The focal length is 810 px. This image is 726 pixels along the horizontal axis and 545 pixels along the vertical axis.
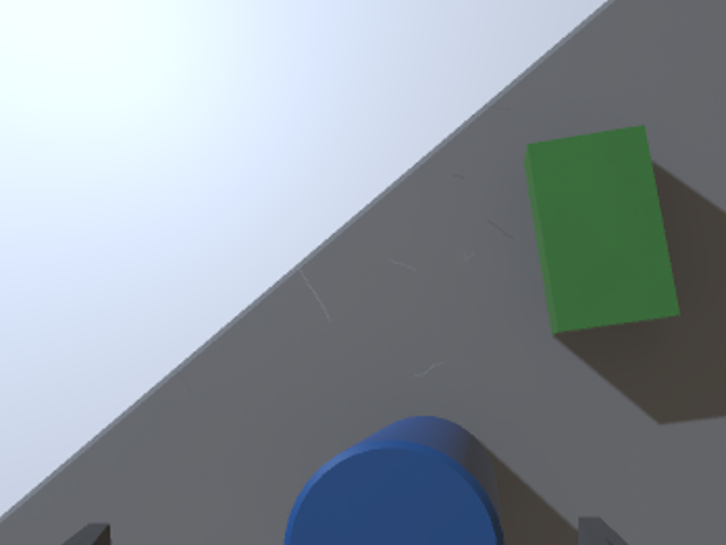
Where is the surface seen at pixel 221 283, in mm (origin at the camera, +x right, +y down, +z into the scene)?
(-173, 14, 1001)

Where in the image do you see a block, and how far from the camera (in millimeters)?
[600,231], 207 millimeters

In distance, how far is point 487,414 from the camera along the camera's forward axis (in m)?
0.23

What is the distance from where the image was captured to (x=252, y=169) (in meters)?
1.01

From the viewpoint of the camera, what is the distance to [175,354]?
99.9 centimetres

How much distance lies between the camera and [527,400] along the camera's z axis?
8.82 inches

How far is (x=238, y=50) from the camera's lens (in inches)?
40.75

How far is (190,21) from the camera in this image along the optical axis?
1.05 meters

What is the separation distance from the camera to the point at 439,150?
9.30 inches

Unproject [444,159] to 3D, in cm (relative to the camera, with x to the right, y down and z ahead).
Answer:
(2.4, -3.3, 23.6)

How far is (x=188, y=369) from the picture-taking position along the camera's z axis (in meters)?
0.24
